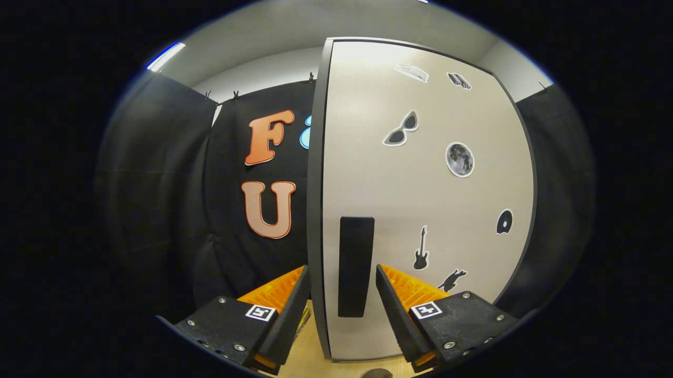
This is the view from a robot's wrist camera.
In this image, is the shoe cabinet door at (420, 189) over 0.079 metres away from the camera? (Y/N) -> Y
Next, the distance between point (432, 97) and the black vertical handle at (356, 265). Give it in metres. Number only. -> 0.229
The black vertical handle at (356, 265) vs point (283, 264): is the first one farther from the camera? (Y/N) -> N
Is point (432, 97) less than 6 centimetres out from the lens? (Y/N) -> N
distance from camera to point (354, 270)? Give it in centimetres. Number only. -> 15.1
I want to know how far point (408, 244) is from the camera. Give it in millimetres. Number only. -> 155
